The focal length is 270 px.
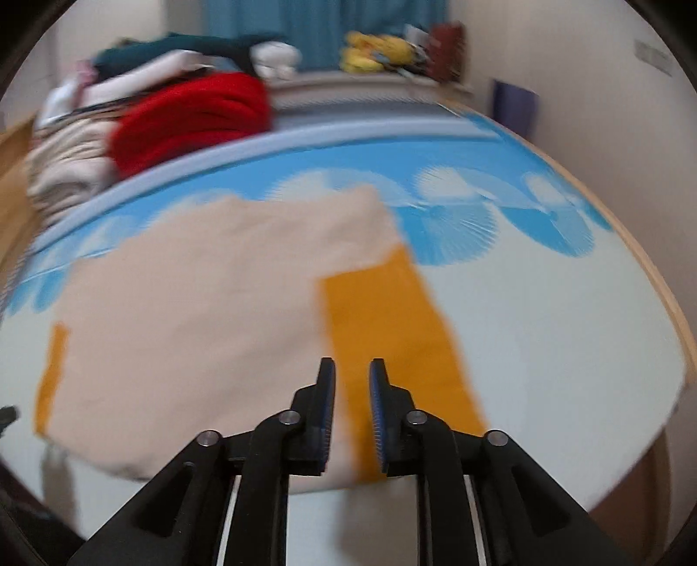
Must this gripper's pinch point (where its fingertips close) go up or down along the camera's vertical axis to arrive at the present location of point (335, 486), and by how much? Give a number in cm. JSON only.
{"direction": "down", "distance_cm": 12.2}

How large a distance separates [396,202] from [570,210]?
459 millimetres

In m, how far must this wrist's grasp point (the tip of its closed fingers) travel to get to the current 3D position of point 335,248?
0.232

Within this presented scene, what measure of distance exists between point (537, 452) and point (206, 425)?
33.2 cm

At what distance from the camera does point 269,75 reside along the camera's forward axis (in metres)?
0.905

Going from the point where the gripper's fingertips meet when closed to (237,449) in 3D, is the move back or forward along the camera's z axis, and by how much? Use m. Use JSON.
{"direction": "back", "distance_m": 0.062}

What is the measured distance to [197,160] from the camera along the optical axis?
61.6 cm

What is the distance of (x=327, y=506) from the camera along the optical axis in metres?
0.173

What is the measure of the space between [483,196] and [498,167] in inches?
8.26

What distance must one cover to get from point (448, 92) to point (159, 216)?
54.16 inches

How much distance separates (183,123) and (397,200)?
0.696 m

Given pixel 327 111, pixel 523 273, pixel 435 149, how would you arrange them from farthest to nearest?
1. pixel 327 111
2. pixel 435 149
3. pixel 523 273

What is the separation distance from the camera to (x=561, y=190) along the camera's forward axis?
0.517 meters

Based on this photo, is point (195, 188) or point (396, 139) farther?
point (396, 139)

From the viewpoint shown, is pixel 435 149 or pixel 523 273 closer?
pixel 523 273

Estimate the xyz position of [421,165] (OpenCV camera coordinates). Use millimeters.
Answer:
(167, -301, 557)

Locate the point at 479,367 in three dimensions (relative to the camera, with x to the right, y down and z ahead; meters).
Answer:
(0.140, 0.078, 0.261)

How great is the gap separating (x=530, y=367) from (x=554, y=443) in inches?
3.89

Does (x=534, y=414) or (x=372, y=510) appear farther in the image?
(x=534, y=414)

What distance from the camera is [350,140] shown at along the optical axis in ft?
2.153

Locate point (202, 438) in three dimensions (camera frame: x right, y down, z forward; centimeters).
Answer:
(-4.7, 4.5, 6.7)

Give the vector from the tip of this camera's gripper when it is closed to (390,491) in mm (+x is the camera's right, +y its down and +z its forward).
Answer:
(33, 126, 50)

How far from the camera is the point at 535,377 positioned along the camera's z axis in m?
0.247

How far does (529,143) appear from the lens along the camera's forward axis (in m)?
0.644

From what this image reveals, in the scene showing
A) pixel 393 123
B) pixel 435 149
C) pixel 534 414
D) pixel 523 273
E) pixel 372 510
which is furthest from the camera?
pixel 393 123

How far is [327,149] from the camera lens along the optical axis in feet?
2.059

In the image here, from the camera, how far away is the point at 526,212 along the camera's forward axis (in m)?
0.450
